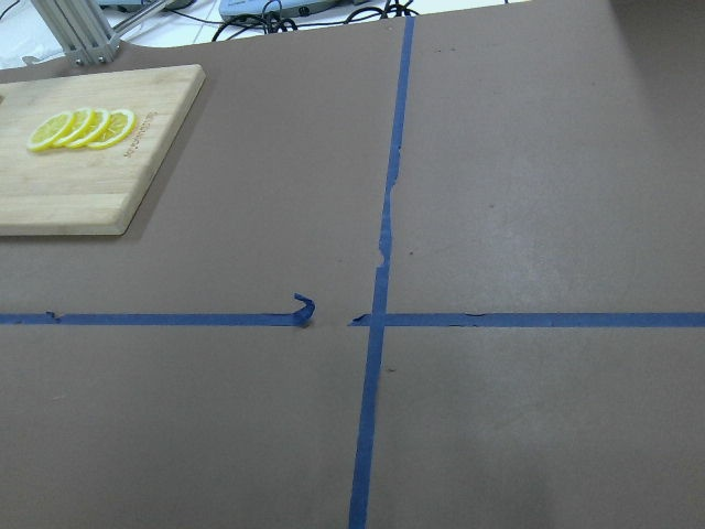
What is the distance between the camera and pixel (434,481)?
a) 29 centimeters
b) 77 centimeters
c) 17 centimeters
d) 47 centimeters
a
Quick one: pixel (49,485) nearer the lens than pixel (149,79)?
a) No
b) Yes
b
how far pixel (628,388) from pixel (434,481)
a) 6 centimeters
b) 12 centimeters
b
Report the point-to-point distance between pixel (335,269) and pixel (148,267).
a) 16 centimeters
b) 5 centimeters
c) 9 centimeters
a
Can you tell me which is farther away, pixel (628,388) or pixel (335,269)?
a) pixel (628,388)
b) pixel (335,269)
b
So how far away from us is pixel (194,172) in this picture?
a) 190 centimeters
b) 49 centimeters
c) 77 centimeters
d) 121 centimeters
b
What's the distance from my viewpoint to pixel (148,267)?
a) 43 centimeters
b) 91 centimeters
a
